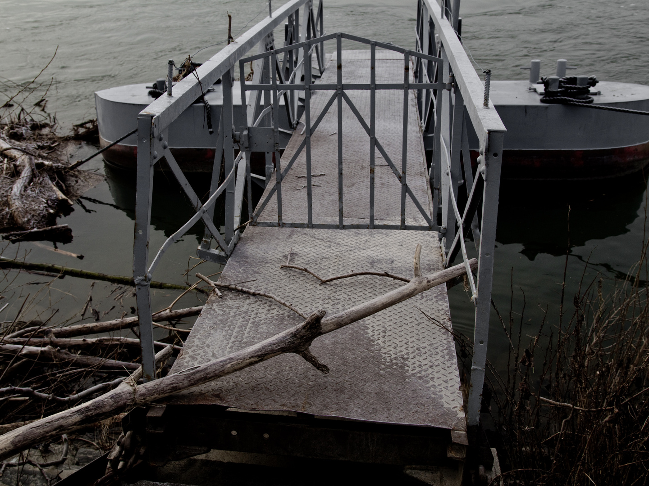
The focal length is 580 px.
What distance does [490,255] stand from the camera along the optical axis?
2641 millimetres

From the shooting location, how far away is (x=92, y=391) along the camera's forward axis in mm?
4403

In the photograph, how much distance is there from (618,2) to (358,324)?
21.0 meters

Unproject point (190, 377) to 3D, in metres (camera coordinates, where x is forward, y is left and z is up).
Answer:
(2.93, 0.68, -0.68)

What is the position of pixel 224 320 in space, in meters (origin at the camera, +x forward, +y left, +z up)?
(3.67, 0.63, -0.49)

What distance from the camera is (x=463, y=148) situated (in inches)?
154

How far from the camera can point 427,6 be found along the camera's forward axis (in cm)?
606

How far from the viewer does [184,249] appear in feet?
26.3

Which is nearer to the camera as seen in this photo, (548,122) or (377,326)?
(377,326)

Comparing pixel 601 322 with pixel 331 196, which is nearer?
pixel 601 322

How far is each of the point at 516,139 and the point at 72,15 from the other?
738 inches

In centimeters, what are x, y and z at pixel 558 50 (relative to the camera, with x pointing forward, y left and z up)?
(1613, -641, 529)

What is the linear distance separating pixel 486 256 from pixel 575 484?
1.32m

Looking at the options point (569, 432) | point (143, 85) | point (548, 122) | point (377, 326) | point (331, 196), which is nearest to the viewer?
point (569, 432)

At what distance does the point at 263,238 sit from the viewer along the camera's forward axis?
4679 millimetres

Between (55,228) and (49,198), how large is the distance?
101cm

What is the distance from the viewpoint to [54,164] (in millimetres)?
9955

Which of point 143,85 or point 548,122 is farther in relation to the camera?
point 143,85

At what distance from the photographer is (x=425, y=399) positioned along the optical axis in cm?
302

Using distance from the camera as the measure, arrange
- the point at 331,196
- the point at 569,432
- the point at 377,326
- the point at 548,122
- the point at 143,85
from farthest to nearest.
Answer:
the point at 143,85 > the point at 548,122 > the point at 331,196 > the point at 377,326 > the point at 569,432

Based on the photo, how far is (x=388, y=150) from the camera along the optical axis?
623cm

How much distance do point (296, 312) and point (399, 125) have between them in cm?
388

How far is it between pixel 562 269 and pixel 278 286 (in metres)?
4.63
